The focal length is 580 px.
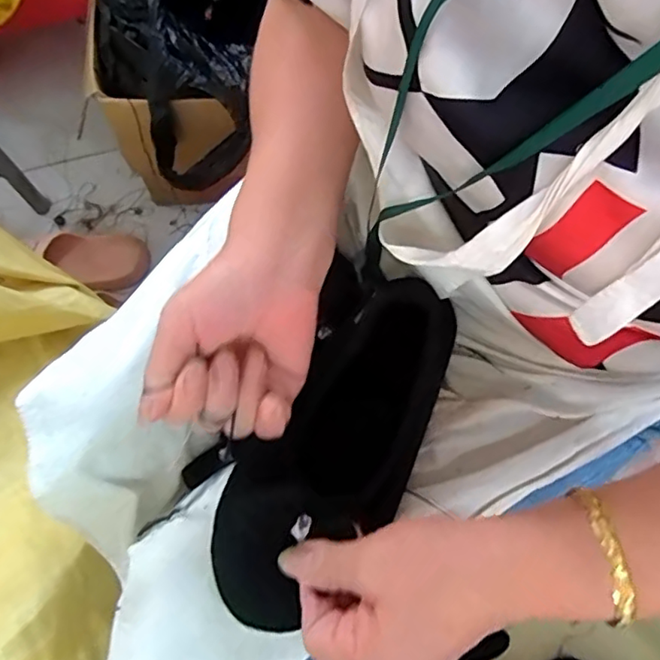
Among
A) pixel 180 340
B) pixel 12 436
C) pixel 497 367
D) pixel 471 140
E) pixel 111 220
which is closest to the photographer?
pixel 471 140

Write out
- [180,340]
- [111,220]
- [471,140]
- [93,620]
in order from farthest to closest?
[111,220] → [93,620] → [180,340] → [471,140]

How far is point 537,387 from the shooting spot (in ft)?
1.338

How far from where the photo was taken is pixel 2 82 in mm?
1022

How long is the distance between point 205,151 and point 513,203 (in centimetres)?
55.1

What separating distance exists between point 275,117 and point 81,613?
0.446 meters

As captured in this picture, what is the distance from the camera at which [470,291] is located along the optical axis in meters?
0.361

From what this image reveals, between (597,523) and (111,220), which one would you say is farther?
(111,220)

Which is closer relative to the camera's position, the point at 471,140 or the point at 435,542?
the point at 471,140

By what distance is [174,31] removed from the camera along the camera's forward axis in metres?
0.657

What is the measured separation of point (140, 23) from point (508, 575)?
2.346ft

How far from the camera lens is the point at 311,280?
0.334 metres

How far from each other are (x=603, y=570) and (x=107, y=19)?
2.568 ft

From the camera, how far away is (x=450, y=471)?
1.272 feet

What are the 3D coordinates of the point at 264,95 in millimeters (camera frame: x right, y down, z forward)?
(-42, -151, 354)

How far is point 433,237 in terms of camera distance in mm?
337

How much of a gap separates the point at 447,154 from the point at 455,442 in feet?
0.665

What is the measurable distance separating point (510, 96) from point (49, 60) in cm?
110.3

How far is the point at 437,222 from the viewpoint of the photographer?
32.9 cm

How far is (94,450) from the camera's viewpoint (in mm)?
409

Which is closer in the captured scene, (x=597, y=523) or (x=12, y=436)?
(x=597, y=523)

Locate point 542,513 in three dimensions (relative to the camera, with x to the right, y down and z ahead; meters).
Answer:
(0.101, 0.086, 0.294)

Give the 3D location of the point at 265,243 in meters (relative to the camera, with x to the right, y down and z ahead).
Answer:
(-0.036, -0.049, 0.316)
